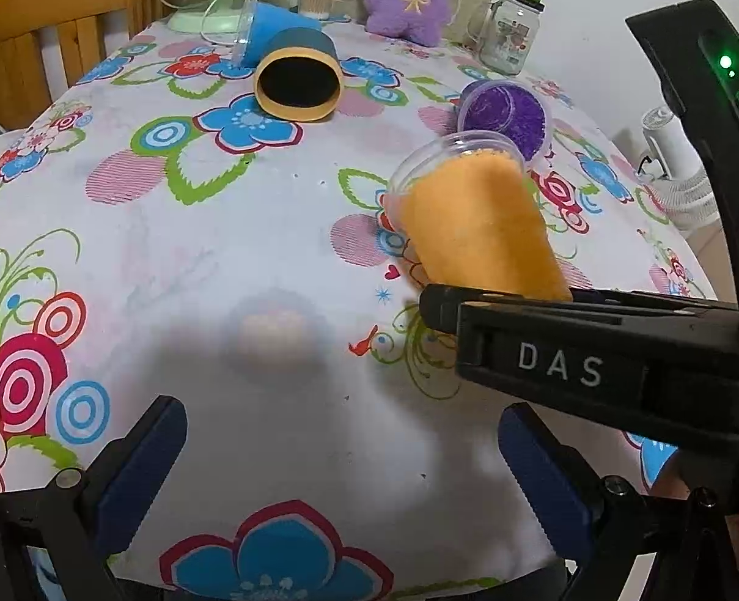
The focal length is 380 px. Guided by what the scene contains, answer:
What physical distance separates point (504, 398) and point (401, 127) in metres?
0.227

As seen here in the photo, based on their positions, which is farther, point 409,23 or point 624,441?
point 409,23

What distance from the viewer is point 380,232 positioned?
0.207 meters

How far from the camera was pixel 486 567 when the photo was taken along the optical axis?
0.115 m

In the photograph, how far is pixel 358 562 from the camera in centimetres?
11.0

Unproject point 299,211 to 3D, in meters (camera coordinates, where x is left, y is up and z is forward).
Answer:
(0.039, 0.050, 0.203)

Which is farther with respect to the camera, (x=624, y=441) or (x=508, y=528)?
(x=624, y=441)

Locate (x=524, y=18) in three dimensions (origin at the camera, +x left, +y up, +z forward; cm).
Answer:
(-24.4, 41.6, 41.0)

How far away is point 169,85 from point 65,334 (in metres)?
0.262

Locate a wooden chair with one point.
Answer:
[39, 5]

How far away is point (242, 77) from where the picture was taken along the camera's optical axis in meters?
0.296

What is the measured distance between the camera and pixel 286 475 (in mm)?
123

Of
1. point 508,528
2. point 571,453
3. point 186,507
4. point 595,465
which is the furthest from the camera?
point 595,465

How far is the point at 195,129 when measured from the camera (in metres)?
0.232

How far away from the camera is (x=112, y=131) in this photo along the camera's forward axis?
0.216 m

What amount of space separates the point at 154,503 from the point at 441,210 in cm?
15.9

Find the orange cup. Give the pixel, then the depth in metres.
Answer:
(482, 225), 0.145 metres

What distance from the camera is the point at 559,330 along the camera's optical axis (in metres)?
0.072

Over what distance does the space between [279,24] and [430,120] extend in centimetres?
17.1
